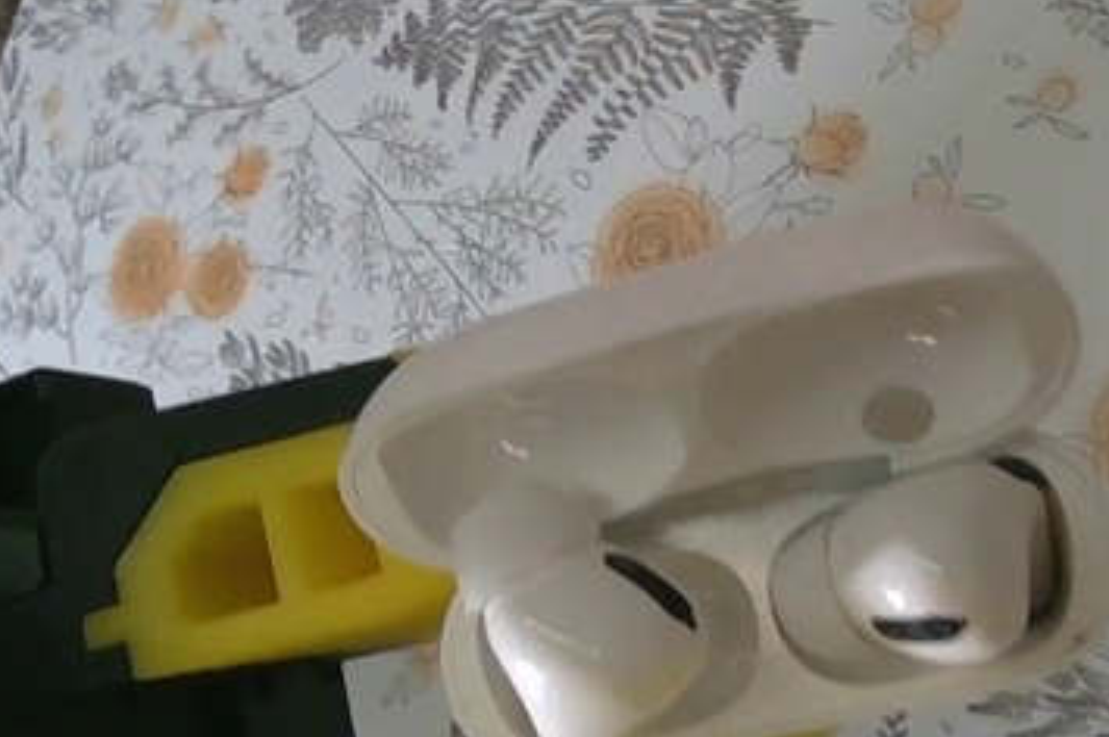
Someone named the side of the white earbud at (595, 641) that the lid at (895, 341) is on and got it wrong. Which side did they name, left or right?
left
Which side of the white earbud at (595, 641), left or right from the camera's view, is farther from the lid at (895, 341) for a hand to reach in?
left
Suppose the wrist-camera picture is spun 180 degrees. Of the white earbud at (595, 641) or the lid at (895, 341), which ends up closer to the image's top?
the white earbud
